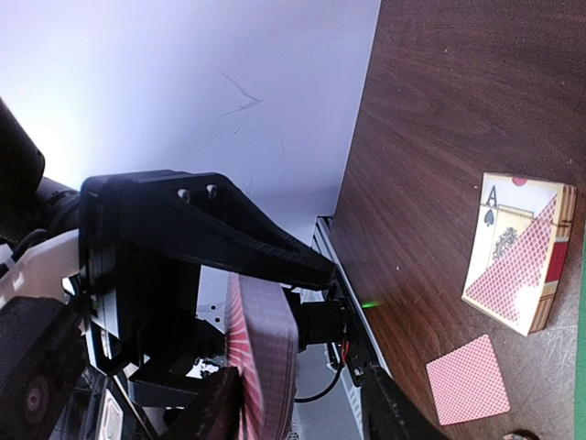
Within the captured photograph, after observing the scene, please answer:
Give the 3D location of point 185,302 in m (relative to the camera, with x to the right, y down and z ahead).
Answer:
(-0.062, 0.047, 0.161)

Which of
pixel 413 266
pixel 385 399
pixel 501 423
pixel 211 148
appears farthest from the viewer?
pixel 211 148

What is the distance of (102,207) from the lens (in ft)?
0.334

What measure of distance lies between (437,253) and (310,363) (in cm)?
43.8

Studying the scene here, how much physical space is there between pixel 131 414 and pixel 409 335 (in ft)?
18.577

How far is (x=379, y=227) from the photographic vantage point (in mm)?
370

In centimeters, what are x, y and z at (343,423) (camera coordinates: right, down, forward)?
(7.3, 32.3, 41.3)

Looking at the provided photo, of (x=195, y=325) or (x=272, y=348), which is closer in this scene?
(x=272, y=348)

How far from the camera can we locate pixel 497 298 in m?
0.167

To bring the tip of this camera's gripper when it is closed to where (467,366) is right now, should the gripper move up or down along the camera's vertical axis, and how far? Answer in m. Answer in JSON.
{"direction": "down", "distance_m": 0.065}

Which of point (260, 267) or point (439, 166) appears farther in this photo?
point (439, 166)

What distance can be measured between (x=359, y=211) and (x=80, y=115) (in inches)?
18.80

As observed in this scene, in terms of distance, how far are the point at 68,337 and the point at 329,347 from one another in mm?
481

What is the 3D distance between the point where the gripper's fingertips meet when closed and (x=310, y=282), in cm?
3.6

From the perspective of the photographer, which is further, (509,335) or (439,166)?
(439,166)

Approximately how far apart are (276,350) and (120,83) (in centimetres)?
48.8

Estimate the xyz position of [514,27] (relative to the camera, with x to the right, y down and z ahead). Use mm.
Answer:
(158, -139, 159)

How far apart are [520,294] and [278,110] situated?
16.41 inches

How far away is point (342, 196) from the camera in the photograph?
1.599ft

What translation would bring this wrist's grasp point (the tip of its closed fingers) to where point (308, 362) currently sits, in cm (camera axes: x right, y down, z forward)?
(2.1, 25.1, 51.8)

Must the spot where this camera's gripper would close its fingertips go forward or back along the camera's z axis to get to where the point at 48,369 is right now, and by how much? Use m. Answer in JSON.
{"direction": "back", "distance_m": 0.028}

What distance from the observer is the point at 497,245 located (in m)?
0.171

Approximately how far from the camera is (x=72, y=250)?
0.350 ft

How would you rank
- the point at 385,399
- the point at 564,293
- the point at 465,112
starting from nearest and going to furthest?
the point at 385,399, the point at 564,293, the point at 465,112

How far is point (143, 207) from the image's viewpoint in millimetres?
99

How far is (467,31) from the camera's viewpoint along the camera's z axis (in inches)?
8.16

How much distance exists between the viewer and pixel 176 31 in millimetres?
376
